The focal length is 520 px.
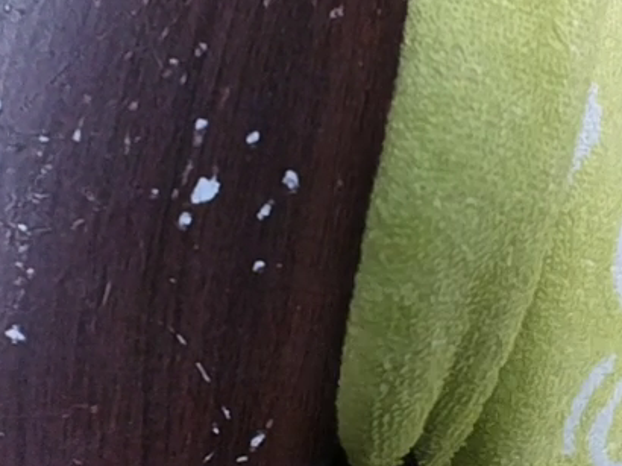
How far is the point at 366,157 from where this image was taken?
96 mm

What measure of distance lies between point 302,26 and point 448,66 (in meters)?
0.03

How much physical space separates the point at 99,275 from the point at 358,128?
2.14 inches

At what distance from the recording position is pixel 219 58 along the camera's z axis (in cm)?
8.7

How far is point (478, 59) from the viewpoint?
75mm

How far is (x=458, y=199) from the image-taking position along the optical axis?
0.08 m

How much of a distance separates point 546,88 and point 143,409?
0.298 ft

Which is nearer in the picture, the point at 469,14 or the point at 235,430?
the point at 469,14

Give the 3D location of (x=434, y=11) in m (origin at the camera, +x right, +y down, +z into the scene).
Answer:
(0.020, -0.037, 0.079)

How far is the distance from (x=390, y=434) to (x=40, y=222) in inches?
2.76

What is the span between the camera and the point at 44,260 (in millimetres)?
83

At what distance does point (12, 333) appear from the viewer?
8.2cm

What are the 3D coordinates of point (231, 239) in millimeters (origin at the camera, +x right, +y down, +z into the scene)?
(-14, 1, 91)

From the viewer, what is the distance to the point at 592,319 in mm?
98

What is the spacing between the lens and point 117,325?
0.09 m

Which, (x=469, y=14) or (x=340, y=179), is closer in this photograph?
(x=469, y=14)

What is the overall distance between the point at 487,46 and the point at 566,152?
23 mm

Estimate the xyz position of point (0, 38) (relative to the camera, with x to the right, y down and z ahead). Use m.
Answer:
(-0.056, -0.033, 0.076)

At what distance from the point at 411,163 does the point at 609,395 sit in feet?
0.25

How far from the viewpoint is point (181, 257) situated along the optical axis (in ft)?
0.29
